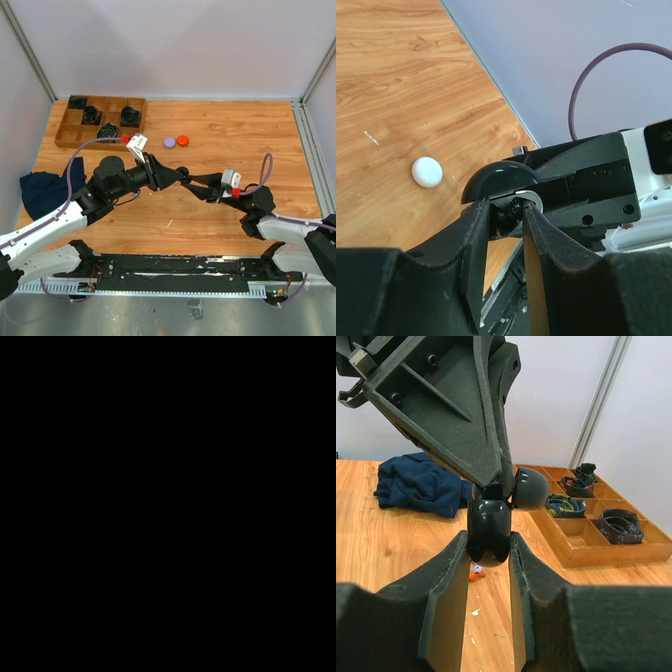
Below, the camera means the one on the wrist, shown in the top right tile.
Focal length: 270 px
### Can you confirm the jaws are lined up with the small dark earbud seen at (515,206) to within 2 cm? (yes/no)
Yes

